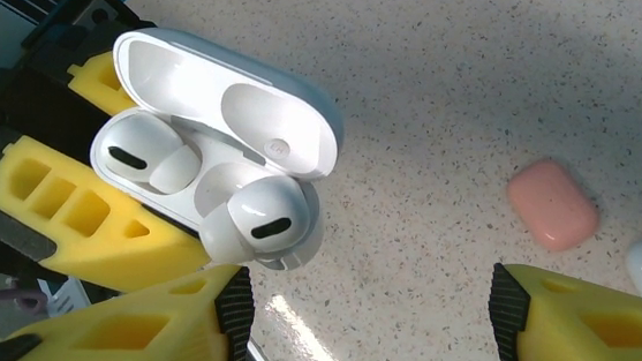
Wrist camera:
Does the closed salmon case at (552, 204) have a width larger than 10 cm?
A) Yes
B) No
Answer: B
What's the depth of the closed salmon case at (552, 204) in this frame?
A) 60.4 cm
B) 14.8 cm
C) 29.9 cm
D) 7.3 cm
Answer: C
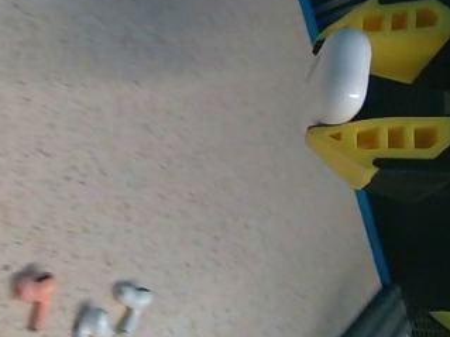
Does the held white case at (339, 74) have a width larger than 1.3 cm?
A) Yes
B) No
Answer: A
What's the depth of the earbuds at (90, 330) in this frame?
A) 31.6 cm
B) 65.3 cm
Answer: A
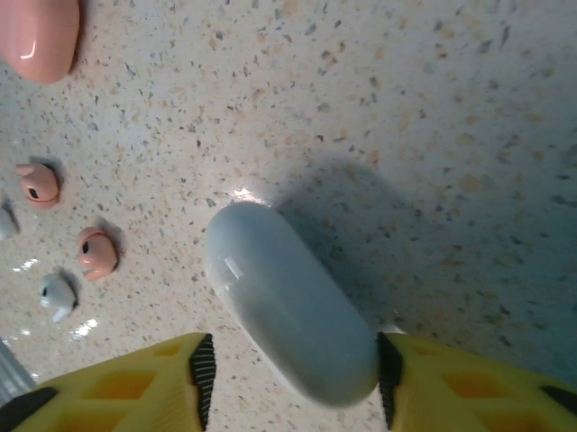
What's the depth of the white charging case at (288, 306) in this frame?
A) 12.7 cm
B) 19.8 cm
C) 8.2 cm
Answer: C
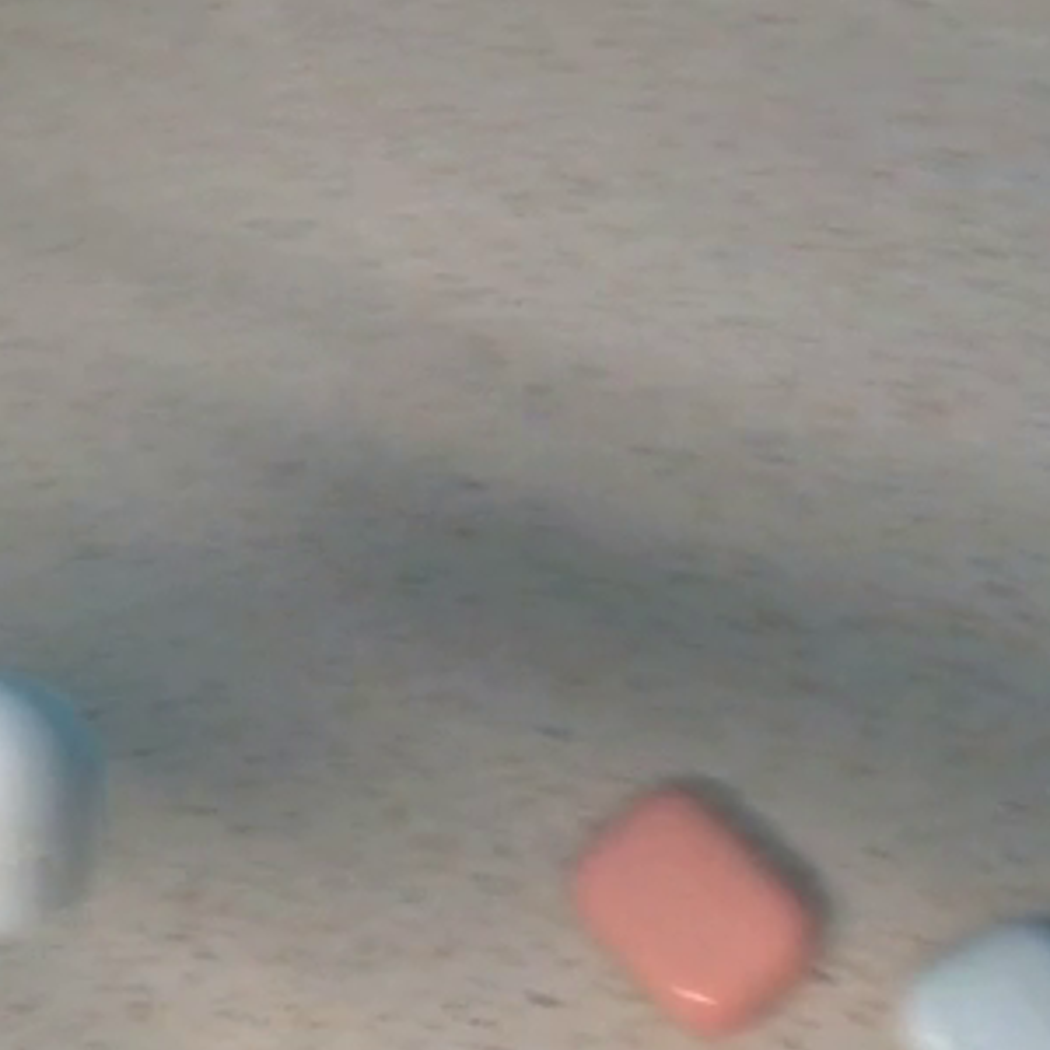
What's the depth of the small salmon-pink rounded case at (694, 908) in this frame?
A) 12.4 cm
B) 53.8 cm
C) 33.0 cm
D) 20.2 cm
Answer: C
